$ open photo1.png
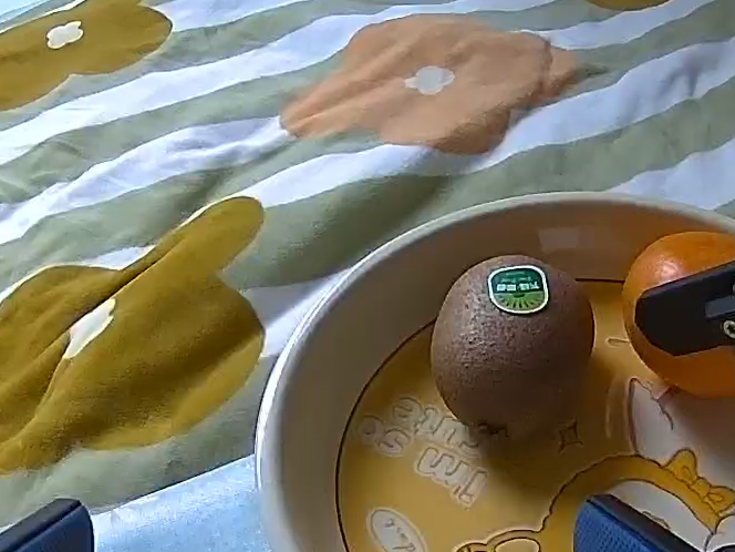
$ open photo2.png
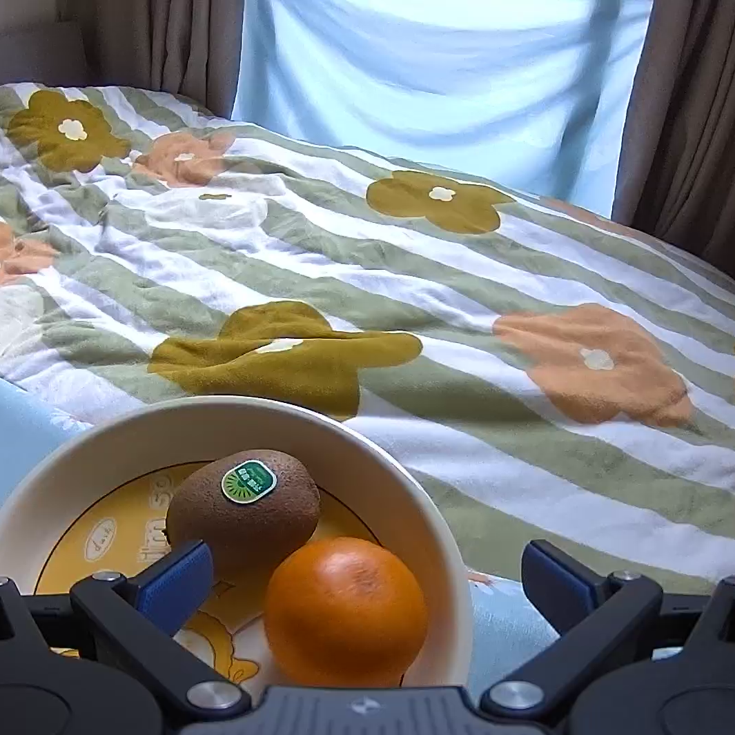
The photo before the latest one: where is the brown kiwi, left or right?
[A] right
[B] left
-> A
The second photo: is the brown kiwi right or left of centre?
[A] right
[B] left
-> B
